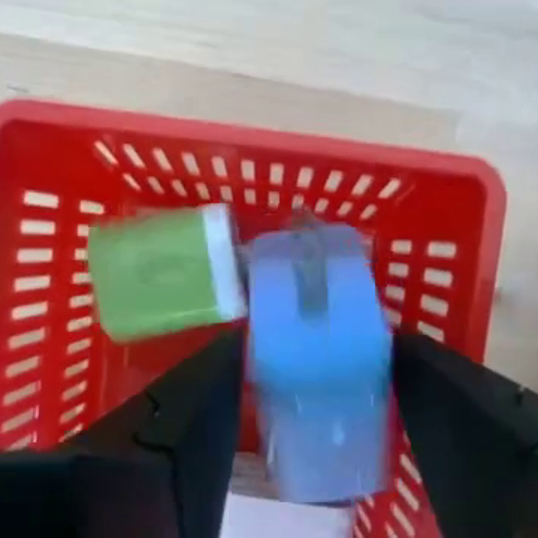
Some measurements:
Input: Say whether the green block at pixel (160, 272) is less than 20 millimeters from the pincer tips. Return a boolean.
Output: false
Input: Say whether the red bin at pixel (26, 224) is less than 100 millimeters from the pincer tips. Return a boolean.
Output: true
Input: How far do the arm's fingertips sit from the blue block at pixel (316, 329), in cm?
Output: The blue block at pixel (316, 329) is 0.9 centimeters away.
